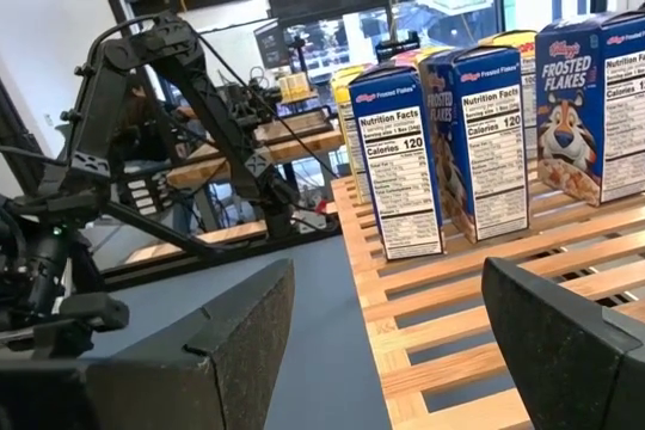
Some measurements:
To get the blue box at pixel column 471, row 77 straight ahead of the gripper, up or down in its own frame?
Up
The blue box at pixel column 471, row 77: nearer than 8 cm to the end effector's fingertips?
No
